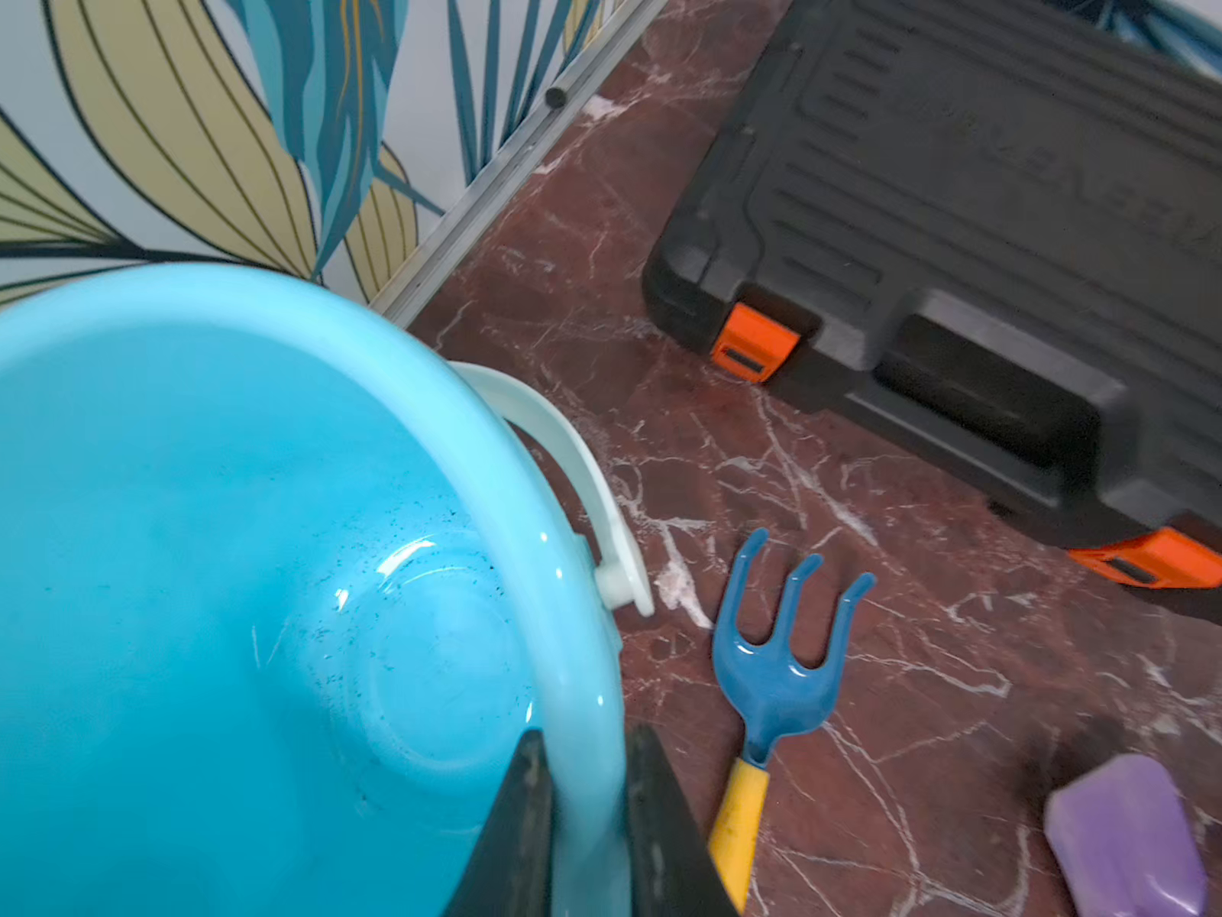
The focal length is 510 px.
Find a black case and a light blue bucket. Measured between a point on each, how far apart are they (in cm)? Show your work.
Black case: pixel (1022, 221), depth ≈ 27.3 cm
Light blue bucket: pixel (227, 584), depth ≈ 14.5 cm
Gap in the image plane ≈ 36.7 cm
Depth gap = 27.3 - 14.5 = 12.8 cm
Distance = √(gap in the image plane² + depth gap²) = √(36.7² + 12.8²) = 38.9 cm
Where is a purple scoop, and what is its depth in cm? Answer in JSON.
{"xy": [1118, 832], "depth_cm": 26.4}
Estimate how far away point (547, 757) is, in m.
0.078
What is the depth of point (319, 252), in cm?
31.9
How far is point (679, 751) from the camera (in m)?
0.277
